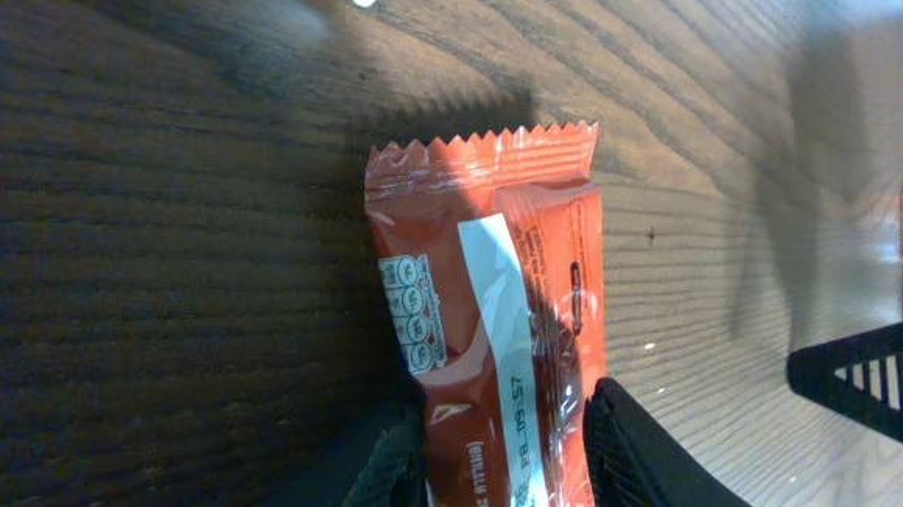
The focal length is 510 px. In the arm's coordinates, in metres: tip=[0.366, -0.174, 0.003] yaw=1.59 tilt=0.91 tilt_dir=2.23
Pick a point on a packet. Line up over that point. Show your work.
Packet: pixel (483, 204)
Spot straight below the gripper: (493, 406)
Offset right in the picture ≈ -0.006 m
Offset up in the picture ≈ 0.038 m
Picture right, in the arm's axes = (cos(yaw), sin(yaw)) = (cos(1.59), sin(1.59)) = (-0.019, 1.000)
Picture up, in the arm's axes = (-sin(yaw), cos(yaw)) = (-1.000, -0.019)
Move = offset right · picture right + offset up · picture up = -0.006 · (-0.019, 1.000) + 0.038 · (-1.000, -0.019) = (-0.038, -0.007) m
Target = tip + move = (0.366, -0.174) + (-0.038, -0.007) = (0.328, -0.181) m
Distance to move = √((-0.038)² + (-0.007)²) = 0.039 m
Already lined up (within 0.02 m)? 0.039 ≥ 0.02, so no
